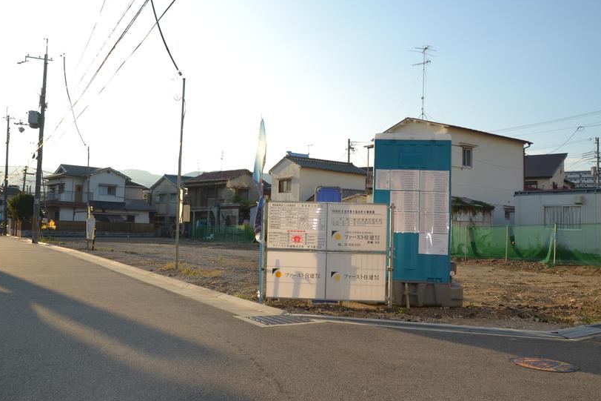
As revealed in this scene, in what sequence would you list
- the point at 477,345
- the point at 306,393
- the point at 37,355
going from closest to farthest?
the point at 306,393 < the point at 37,355 < the point at 477,345

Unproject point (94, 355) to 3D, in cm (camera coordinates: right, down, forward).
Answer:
(-238, 179, 615)

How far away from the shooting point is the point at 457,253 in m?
26.5

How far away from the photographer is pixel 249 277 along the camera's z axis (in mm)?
16321

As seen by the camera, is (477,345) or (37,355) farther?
(477,345)

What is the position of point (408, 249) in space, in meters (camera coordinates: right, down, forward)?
(2.15, 0.97, 10.51)

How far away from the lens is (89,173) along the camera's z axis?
2449 inches

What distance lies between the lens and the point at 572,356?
6743mm

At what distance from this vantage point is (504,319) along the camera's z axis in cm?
972

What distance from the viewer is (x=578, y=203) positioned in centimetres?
2671

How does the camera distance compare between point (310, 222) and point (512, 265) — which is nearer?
point (310, 222)

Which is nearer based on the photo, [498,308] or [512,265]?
[498,308]

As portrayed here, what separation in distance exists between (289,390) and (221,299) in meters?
6.67

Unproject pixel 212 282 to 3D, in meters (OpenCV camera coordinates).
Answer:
(-2.45, 2.28, 14.88)

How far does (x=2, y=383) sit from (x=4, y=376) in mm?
268

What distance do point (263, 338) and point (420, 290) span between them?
13.5ft

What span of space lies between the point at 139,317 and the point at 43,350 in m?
2.52

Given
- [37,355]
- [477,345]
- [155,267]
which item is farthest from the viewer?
[155,267]

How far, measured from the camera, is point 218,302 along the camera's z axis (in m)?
11.0

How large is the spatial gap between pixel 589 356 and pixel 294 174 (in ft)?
137

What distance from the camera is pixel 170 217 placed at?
64.4 metres

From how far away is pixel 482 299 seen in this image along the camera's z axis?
41.2ft

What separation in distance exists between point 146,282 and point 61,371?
9282 millimetres
